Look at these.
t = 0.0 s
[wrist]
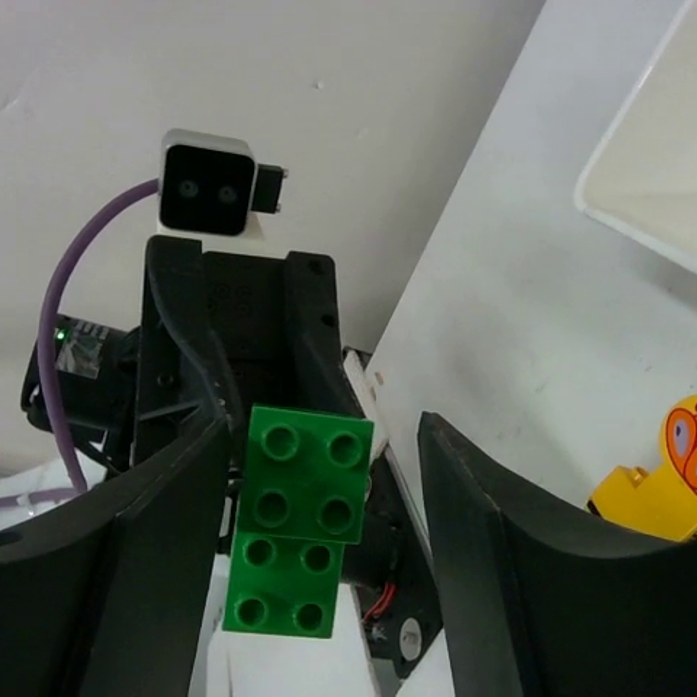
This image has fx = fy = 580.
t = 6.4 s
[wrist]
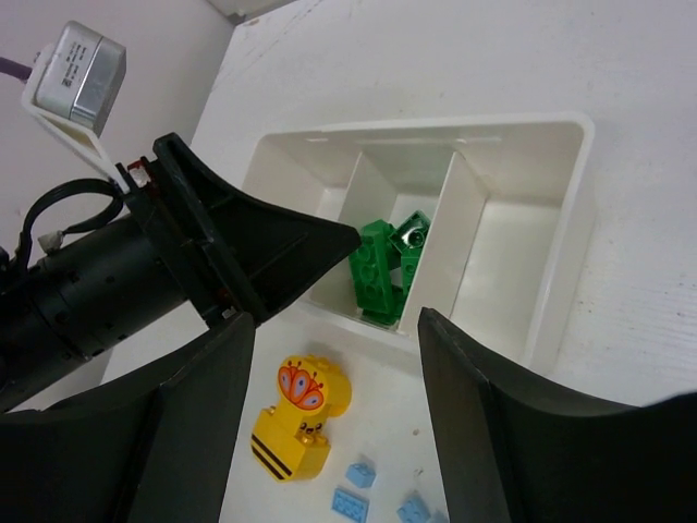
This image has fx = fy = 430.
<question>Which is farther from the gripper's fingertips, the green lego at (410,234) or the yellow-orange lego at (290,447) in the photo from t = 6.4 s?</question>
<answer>the yellow-orange lego</answer>
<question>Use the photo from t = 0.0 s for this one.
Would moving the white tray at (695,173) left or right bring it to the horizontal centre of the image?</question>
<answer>left</answer>
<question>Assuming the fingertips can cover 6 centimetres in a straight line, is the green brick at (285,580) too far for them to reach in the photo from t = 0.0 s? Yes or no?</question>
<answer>no</answer>
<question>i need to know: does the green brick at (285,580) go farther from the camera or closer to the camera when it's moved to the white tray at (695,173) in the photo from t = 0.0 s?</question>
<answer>farther</answer>
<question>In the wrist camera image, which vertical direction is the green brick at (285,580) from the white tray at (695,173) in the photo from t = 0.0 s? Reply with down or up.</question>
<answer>down</answer>
